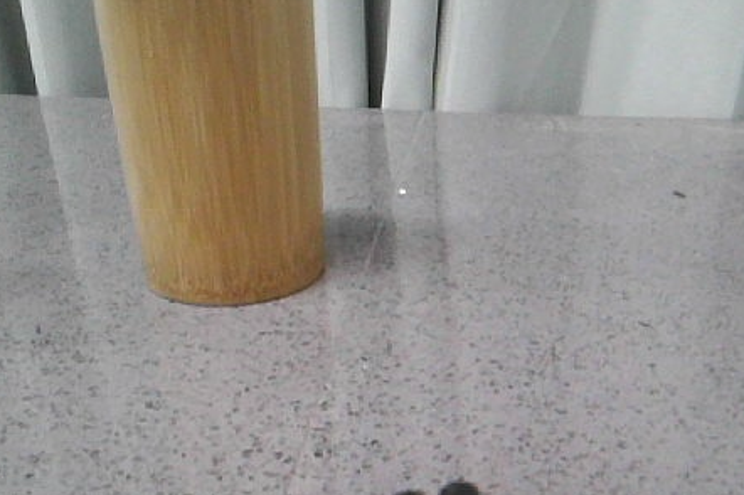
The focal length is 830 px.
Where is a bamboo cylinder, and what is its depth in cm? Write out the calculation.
Pixel: (211, 128)
Edge pixels: (117, 129), (319, 119)
Apparent span = √((319 - 117)² + (129 - 119)²) = 202 px
Actual span ≈ 7.9 cm
Depth = focal length × actual span / apparent span = 830 × 7.9 / 202 = 32.5 cm
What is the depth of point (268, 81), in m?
0.314
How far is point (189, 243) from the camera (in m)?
0.330
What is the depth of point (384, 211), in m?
0.458
